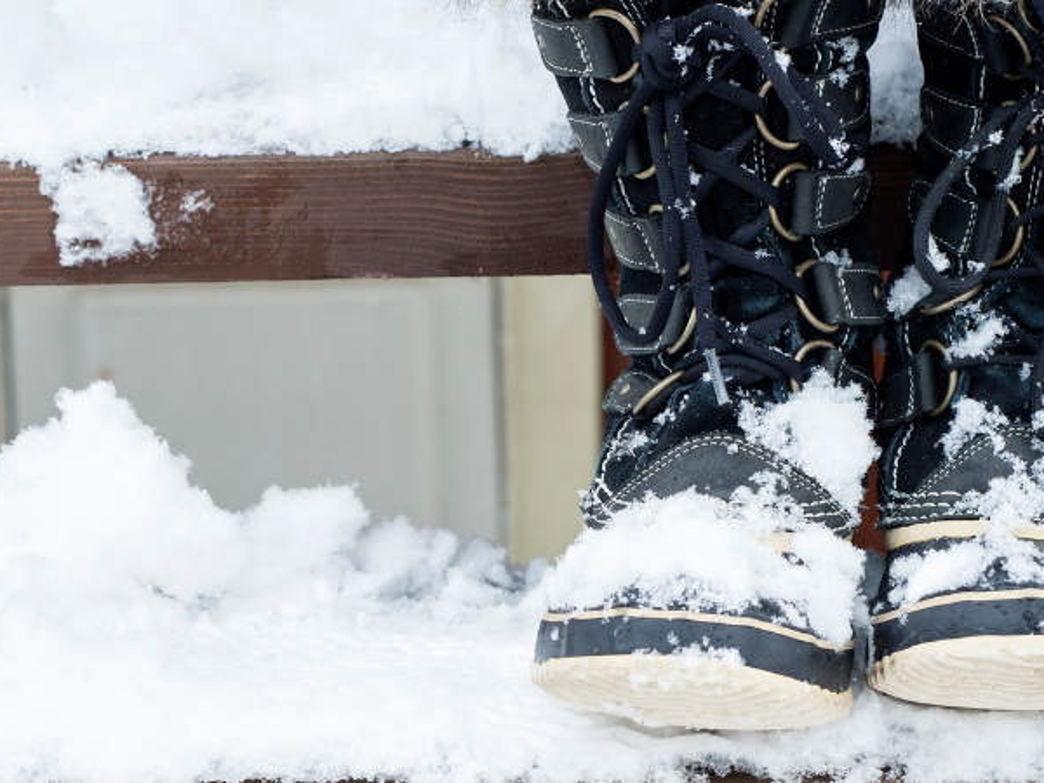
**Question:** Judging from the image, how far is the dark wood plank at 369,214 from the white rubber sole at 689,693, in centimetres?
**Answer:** 27.9 centimetres

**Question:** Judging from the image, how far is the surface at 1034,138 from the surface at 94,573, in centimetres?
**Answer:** 39.6 centimetres

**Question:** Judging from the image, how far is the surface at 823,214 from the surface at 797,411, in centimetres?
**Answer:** 7.0 centimetres

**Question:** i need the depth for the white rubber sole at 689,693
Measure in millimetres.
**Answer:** 503 millimetres

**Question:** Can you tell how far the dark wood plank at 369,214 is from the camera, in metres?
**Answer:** 0.705 metres

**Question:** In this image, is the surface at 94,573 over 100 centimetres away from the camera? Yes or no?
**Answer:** No

